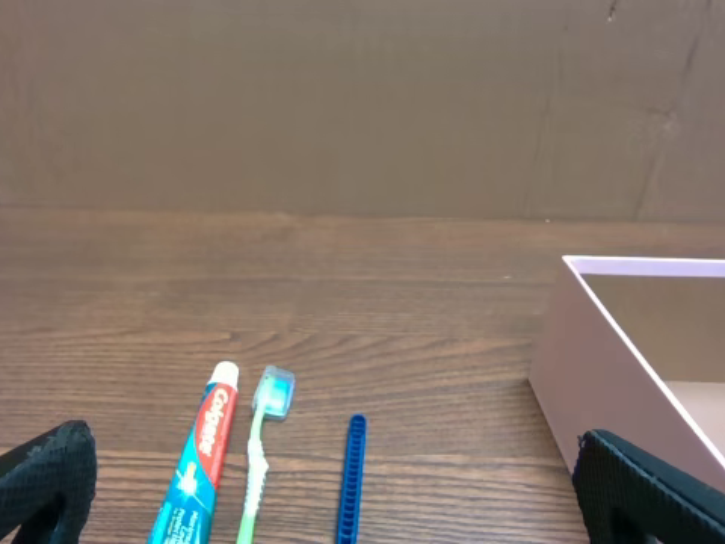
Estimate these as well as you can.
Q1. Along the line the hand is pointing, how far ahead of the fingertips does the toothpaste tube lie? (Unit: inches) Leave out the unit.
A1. 4.0

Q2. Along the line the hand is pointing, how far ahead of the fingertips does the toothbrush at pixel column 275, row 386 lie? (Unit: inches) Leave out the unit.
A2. 7.7

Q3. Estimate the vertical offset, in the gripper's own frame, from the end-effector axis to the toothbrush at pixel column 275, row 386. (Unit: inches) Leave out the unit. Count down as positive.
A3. 5.6

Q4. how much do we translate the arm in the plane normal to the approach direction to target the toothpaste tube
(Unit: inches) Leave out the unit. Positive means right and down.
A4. [-3.2, 5.8]

